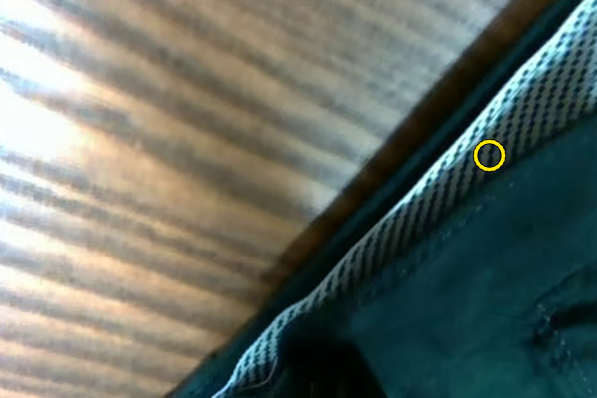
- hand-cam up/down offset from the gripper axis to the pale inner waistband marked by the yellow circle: 4.2 centimeters up
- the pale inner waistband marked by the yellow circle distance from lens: 8.0 centimeters
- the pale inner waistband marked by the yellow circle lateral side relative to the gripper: Right
